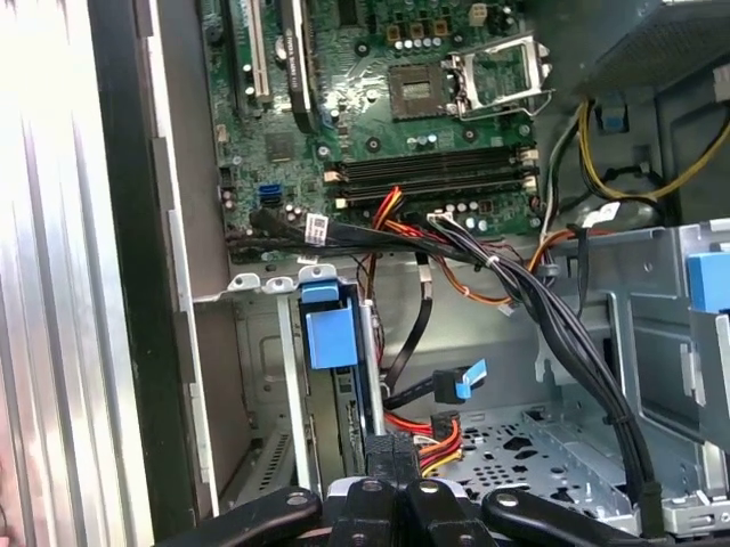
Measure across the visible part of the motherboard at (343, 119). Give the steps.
Actual size ≈ 24.3 cm
Opposite edges: (214, 132), (539, 101)
Apparent size = √((539 - 214)² + (132 - 101)²) = 326 px
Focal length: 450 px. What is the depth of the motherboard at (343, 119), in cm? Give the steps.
Depth = focal length · actual size / apparent size = 450 · 24.3 / 326 = 33.5 cm
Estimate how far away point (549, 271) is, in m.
0.321
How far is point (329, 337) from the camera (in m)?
0.209
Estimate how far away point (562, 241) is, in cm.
31.8
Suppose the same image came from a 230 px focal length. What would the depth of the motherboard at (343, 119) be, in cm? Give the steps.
Depth = focal length · actual size / apparent size = 230 · 24.3 / 326 = 17.1 cm
